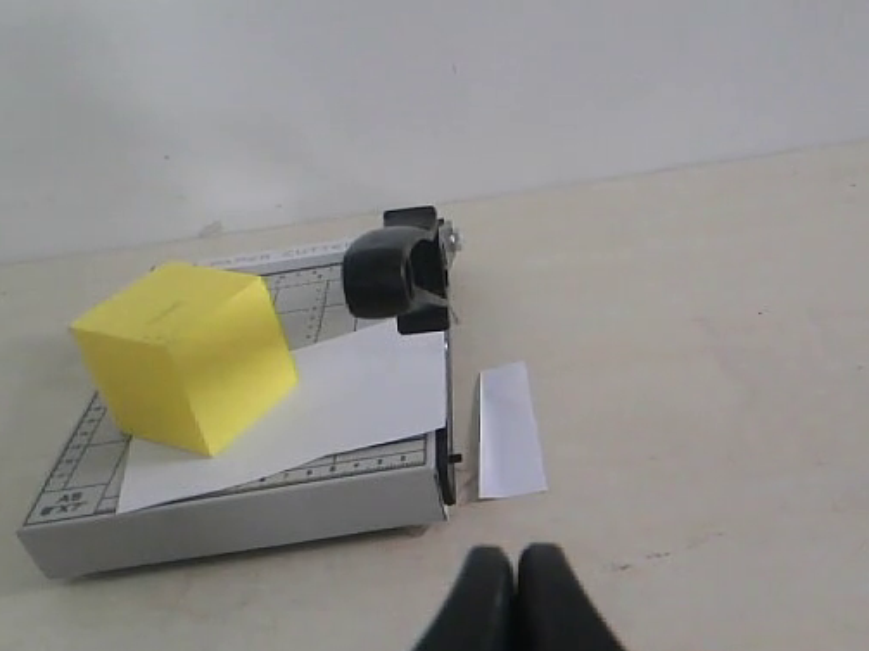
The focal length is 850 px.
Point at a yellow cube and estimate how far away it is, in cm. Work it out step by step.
Pixel: (187, 358)
Opposite edges: (107, 403), (276, 312)
Size in the image = sqrt((276 - 107)^2 + (403 - 312)^2) = 192 px
True size ≈ 8.6 cm
Depth = focal length * true size / size in the image = 850 * 8.6 / 192 = 38.1 cm
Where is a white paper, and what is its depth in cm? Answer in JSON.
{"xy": [372, 384], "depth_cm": 41.2}
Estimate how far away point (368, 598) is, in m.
0.354
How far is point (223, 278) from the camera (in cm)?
39.3
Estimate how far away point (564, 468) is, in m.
0.402
